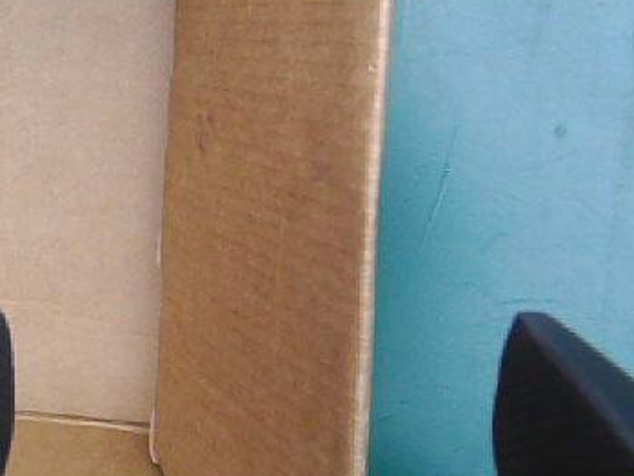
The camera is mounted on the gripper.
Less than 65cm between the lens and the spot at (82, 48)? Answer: Yep.
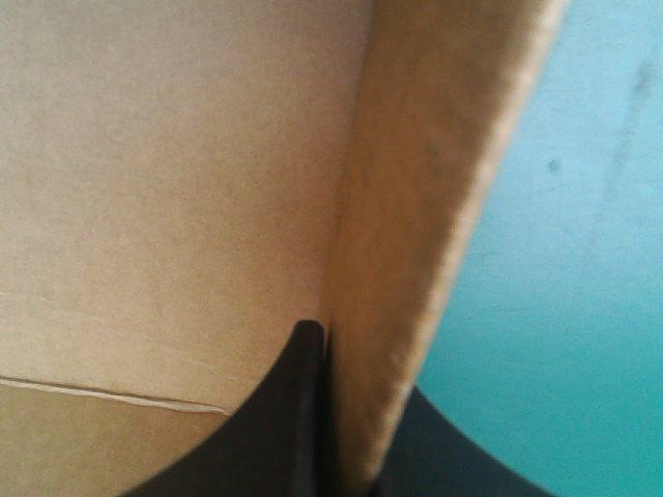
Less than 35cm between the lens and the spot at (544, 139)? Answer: Yep.
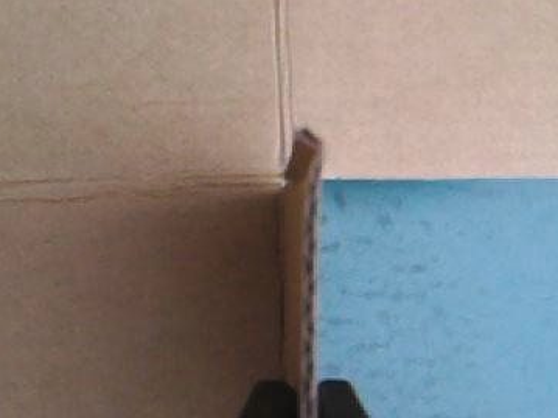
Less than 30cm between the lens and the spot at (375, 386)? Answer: Yep.
